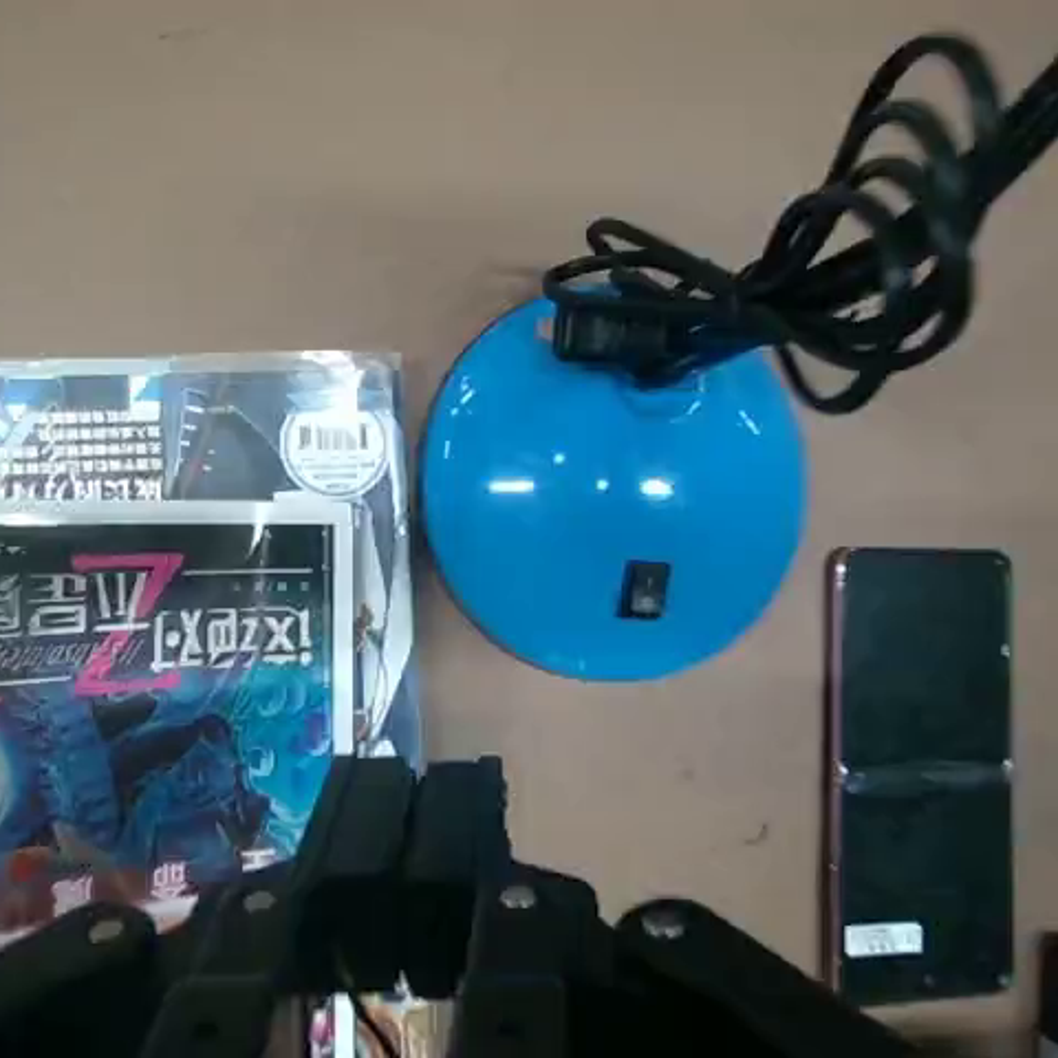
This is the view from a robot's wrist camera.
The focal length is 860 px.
Which half of the picture (right or left) would you mask so that the black phone disappears?
(1) right
(2) left
=> (1) right
Suppose the image is cut down the middle and the two halves trade places. Would the black phone then sit in the right-hand half?
(1) no
(2) yes
=> (1) no
